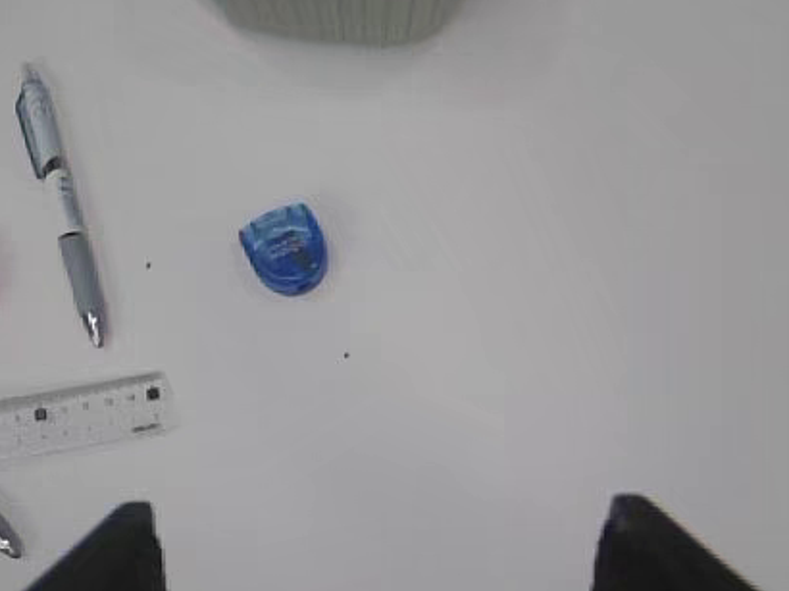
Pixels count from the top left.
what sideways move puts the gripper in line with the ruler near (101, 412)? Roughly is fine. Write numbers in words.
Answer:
left twelve centimetres
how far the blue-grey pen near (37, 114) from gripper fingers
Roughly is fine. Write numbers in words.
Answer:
forty centimetres
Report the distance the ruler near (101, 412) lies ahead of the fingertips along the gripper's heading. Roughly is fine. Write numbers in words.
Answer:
twenty-eight centimetres
